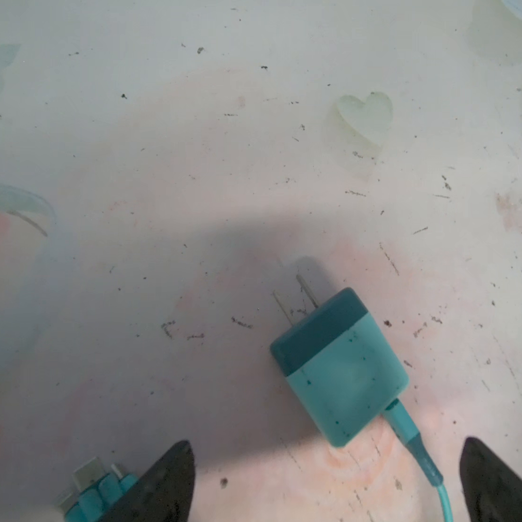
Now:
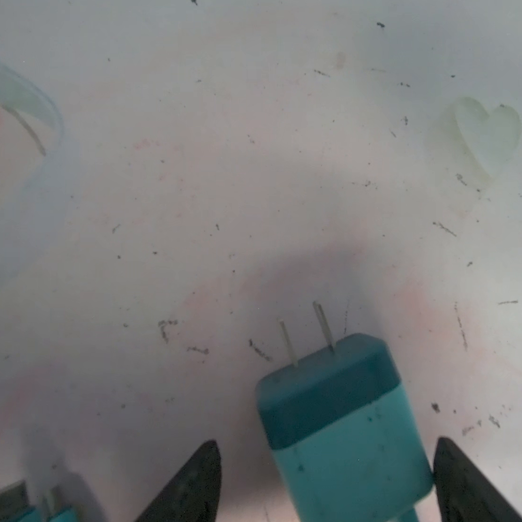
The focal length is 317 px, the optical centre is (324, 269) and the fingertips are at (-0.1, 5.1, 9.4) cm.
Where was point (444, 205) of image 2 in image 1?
[350, 176]
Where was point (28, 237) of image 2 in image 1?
[50, 296]
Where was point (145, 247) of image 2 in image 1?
[136, 276]
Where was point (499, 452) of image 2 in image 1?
[447, 341]
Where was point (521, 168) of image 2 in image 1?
[400, 132]
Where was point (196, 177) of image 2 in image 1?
[160, 216]
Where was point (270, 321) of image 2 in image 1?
[243, 299]
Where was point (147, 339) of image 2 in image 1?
[156, 340]
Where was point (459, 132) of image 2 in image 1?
[346, 122]
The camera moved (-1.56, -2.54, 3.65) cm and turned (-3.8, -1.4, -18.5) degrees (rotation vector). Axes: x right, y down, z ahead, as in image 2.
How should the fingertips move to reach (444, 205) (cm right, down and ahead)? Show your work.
Same point in image 1: (350, 176)
Lens distortion: small, but non-square pixels can throw off triangulation
Estimated depth ~ 13.2 cm
Right of the camera ~ 5.0 cm
Down from the camera ~ -2.5 cm
Offset = (right, down, depth) - fingertips = (5.0, -2.5, 13.2) - (-0.1, 5.1, 9.4) = (5.1, -7.6, 3.8) cm
Would closing now pinch that exact spot? no
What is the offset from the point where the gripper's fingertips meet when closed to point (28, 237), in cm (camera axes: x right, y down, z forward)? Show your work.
Same point in image 1: (50, 296)
Lens distortion: small, but non-square pixels can throw off triangulation
Estimated depth ~ 9.8 cm
Right of the camera = (x - centre x) * depth / focal length = (28 - 324) * 9.8 / 317 = -9.2 cm
Down from the camera = (y - centre y) * depth / focal length = (237 - 269) * 9.8 / 317 = -1.0 cm
Offset = (right, down, depth) - fingertips = (-9.2, -1.0, 9.8) - (-0.1, 5.1, 9.4) = (-9.1, -6.1, 0.4) cm
Would closing now pinch that exact spot? no
